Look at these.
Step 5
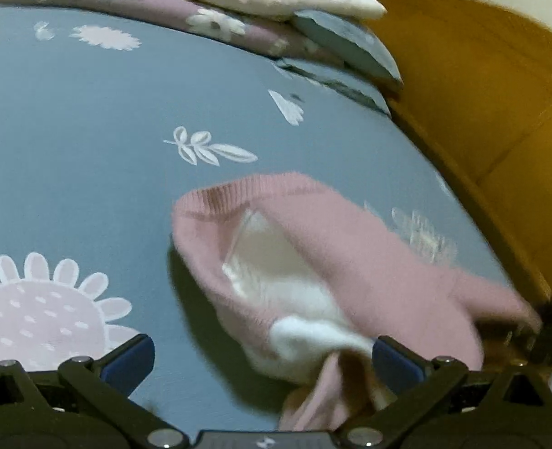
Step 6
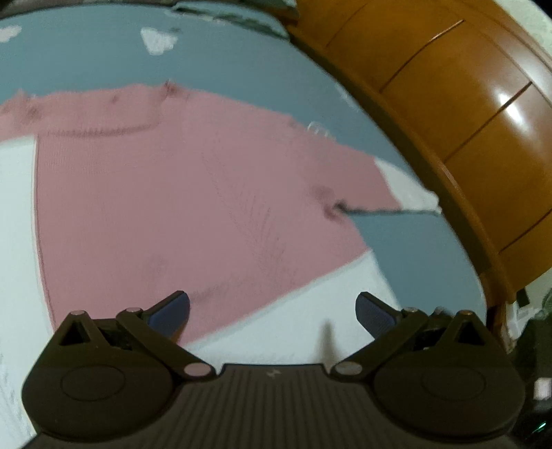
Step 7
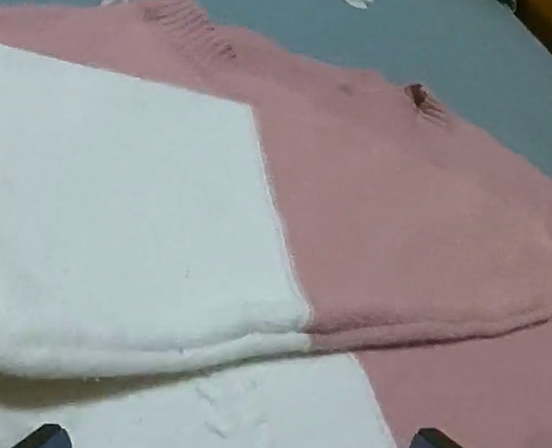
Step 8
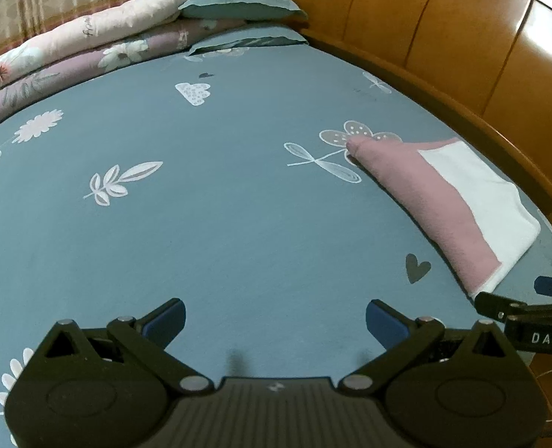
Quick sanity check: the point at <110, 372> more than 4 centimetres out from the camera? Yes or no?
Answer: Yes
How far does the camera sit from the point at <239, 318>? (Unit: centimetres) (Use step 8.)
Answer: Roughly 23.6 centimetres
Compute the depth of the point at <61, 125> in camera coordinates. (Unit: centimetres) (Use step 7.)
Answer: Roughly 20.7 centimetres
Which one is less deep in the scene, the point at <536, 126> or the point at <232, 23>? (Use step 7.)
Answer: The point at <232, 23>
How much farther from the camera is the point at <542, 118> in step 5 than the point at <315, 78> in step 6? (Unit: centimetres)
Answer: 10.7 centimetres
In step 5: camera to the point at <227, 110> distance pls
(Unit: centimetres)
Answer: Roughly 52.7 centimetres
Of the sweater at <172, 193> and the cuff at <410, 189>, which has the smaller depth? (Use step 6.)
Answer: The sweater
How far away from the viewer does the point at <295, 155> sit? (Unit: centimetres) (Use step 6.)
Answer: Roughly 29.7 centimetres
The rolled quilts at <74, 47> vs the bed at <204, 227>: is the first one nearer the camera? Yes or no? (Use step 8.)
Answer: No
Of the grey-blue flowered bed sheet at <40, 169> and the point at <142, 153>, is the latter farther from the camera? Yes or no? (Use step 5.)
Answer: Yes
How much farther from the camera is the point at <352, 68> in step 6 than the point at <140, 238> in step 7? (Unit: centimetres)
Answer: 43.5 centimetres
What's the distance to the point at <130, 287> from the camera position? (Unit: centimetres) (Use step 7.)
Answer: Roughly 17.7 centimetres
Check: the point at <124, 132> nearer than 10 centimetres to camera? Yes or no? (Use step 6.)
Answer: No
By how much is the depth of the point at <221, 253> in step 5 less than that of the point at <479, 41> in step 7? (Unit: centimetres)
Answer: 46.0 centimetres
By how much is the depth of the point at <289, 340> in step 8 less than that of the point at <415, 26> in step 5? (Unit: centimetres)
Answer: 89.0 centimetres
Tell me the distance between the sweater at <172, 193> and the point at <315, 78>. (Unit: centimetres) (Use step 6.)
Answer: Roughly 57.8 centimetres
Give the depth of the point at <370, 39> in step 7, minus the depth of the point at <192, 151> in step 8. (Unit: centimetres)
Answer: 7.6 centimetres
